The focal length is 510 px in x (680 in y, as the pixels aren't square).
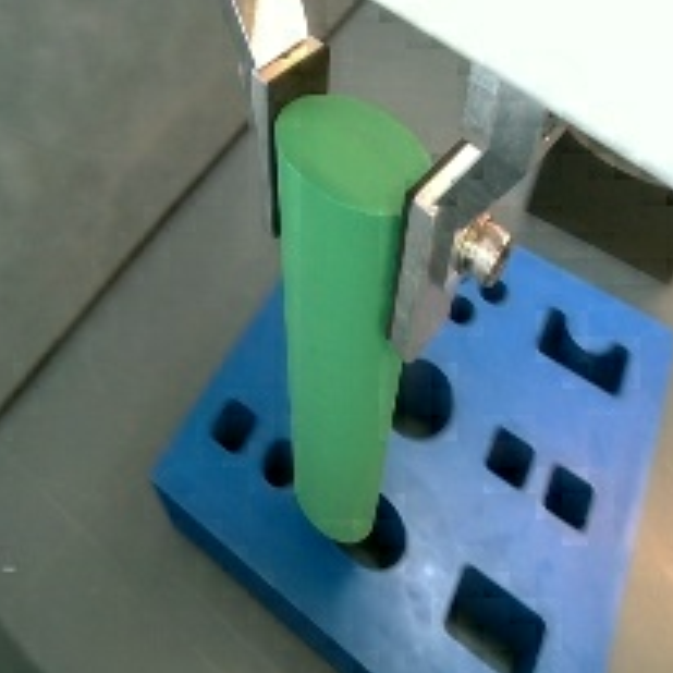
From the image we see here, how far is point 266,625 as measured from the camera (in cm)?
28.3

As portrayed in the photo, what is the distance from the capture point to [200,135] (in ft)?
1.481

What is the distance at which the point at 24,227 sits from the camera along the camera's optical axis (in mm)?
353

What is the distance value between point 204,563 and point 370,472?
0.476 feet

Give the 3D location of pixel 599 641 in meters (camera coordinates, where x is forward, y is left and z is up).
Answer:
(0.237, -0.123, -0.107)

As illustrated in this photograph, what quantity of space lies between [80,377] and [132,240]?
0.096 meters

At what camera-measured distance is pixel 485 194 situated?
11.4cm

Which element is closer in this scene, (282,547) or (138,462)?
(282,547)

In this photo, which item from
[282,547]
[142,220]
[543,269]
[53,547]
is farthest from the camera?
[142,220]

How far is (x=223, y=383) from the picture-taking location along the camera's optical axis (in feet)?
0.973

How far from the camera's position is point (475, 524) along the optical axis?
26.1 cm

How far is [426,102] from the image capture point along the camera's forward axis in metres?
0.509

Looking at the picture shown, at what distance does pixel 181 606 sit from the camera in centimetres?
28.6

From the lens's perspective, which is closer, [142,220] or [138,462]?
[138,462]

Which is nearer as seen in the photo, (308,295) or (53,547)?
(308,295)

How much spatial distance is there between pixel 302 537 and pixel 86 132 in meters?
0.289

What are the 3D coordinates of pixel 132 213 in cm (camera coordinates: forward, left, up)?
(40.7, 16.4, 7.4)

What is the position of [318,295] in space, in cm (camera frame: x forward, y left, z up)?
(14.5, 0.5, 0.9)

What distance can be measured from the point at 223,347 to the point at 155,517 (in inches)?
4.06

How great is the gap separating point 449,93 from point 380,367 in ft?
1.349

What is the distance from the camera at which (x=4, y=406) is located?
34.1cm

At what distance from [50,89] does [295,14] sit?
0.307m

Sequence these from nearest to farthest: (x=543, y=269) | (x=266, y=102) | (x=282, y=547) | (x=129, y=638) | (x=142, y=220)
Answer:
(x=266, y=102)
(x=282, y=547)
(x=129, y=638)
(x=543, y=269)
(x=142, y=220)
